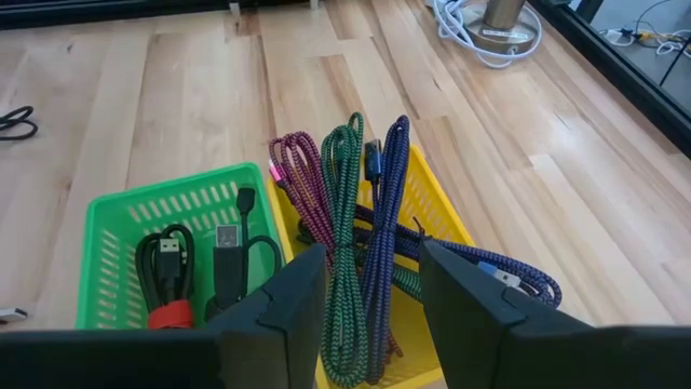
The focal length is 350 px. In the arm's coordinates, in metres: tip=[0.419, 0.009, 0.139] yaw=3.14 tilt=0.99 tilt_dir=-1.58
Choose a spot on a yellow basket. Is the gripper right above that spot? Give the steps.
Yellow basket: at (414, 371)
Where the gripper would land: (361, 338)
Offset right in the image ≈ 0.030 m
Offset up in the image ≈ -0.013 m
Image right, in the arm's axes = (cos(yaw), sin(yaw)) = (cos(3.14), sin(3.14)) = (-1.000, 0.002)
Image up, in the arm's axes = (-sin(yaw), cos(yaw)) = (-0.002, -1.000)
Move = offset right × image right + offset up × image up = 0.030 × (-1.000, 0.002) + (-0.013) × (-0.002, -1.000) = (-0.030, 0.013) m
Target = tip + move = (0.419, 0.009) + (-0.030, 0.013) = (0.389, 0.022) m
Length of the move = √((-0.030)² + 0.013²) = 0.033 m
Lined up (within 0.02 m)? 0.033 ≥ 0.02, so no
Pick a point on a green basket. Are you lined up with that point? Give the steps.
Green basket: at (190, 201)
Where the gripper would land: (361, 338)
Offset right in the image ≈ -0.119 m
Offset up in the image ≈ 0.096 m
Image right, in the arm's axes = (cos(yaw), sin(yaw)) = (cos(3.14), sin(3.14)) = (-1.000, 0.002)
Image up, in the arm's axes = (-sin(yaw), cos(yaw)) = (-0.002, -1.000)
Move = offset right × image right + offset up × image up = -0.119 × (-1.000, 0.002) + 0.096 × (-0.002, -1.000) = (0.119, -0.096) m
Target = tip + move = (0.419, 0.009) + (0.119, -0.096) = (0.538, -0.087) m
Length of the move = √(0.119² + (-0.096)²) = 0.153 m
Lined up (within 0.02 m)? 0.153 ≥ 0.02, so no
